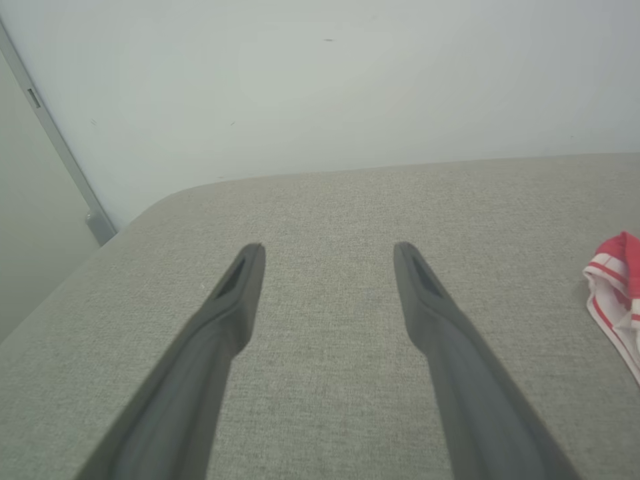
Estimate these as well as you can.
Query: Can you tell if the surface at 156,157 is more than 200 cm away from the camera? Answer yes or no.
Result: No.
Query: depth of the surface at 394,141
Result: 60.2 cm.
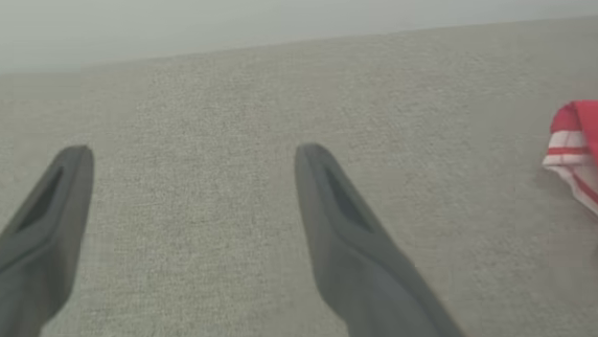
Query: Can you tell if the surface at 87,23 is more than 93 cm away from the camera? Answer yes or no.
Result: No.
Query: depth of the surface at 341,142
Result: 31.2 cm.
